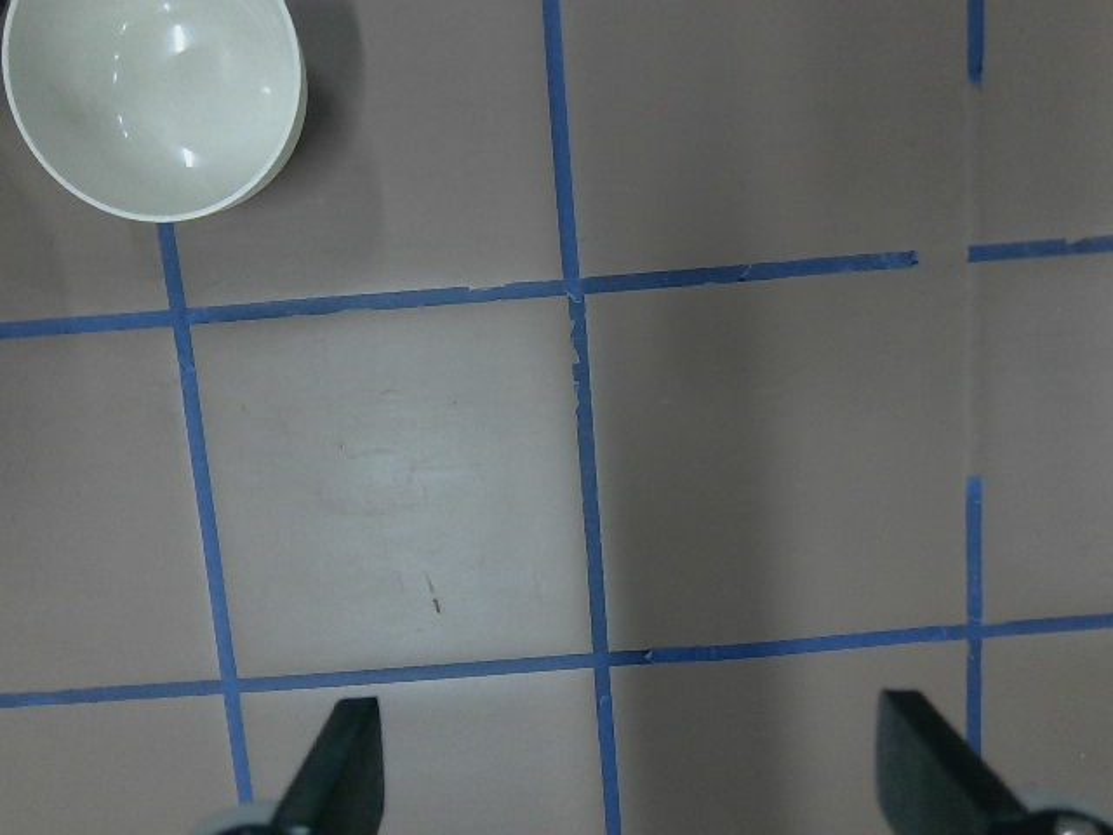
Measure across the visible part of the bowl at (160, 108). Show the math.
True span ~ 14.6 cm
Edges: (13, 111), (303, 111)
Span in the image = 303 - 13 = 290 px
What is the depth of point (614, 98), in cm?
47.1
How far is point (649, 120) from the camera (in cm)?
47.3
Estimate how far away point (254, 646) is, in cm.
52.2
